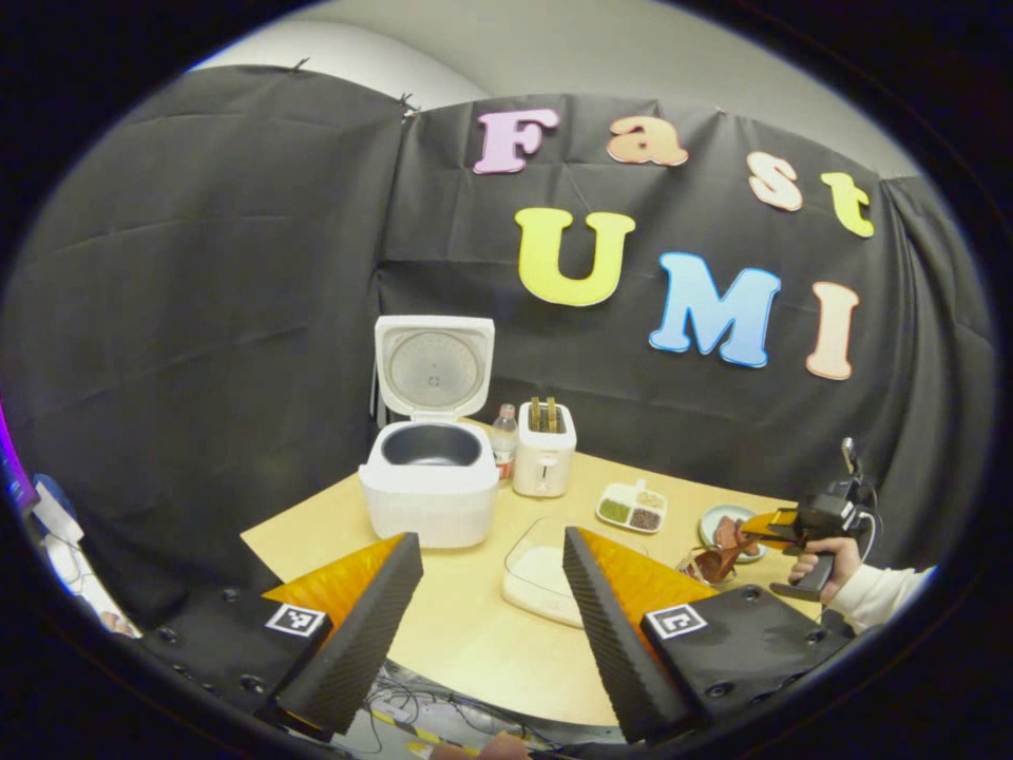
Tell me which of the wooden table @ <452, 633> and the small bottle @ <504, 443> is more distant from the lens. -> The small bottle.
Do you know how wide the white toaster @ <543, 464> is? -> 13.7 centimetres.
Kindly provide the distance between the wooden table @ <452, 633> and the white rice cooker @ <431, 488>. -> 29.6 centimetres.
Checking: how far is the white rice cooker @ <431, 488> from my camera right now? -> 53.3 centimetres.
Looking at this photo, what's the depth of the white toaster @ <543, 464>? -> 75.6 centimetres.
